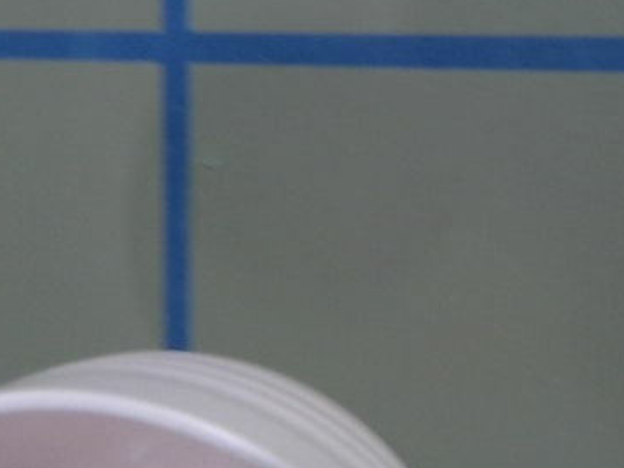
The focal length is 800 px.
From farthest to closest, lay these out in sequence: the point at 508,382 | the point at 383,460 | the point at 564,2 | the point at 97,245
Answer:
1. the point at 97,245
2. the point at 508,382
3. the point at 564,2
4. the point at 383,460

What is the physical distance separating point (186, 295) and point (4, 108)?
0.094 m

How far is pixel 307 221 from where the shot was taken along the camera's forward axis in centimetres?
26.3

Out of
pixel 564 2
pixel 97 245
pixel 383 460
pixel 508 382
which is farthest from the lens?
pixel 97 245

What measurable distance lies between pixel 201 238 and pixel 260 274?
0.024 metres

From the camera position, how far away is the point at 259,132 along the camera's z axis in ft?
0.869

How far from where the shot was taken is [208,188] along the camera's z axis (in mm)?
273

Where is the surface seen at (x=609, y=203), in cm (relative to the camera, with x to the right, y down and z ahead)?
(8.8, -0.9, 23.0)

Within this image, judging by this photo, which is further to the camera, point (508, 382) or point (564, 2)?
point (508, 382)

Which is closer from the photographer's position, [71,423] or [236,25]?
[71,423]

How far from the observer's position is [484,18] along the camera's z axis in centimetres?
23.6

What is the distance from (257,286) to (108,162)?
6.8cm

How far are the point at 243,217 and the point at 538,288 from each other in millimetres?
99

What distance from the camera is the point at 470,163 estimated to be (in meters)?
0.243

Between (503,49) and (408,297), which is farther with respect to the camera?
(408,297)

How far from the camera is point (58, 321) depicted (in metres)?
0.300

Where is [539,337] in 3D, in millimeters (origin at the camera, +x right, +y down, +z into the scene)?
(70, 32, 243)

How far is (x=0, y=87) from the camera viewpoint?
0.970ft

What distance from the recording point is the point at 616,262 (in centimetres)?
23.2

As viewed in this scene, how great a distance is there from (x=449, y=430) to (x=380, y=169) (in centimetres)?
8.7

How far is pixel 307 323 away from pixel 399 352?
0.106ft

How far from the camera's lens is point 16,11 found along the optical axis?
29.0 centimetres

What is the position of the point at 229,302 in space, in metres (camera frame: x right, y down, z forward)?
(-0.027, 0.023, 0.276)
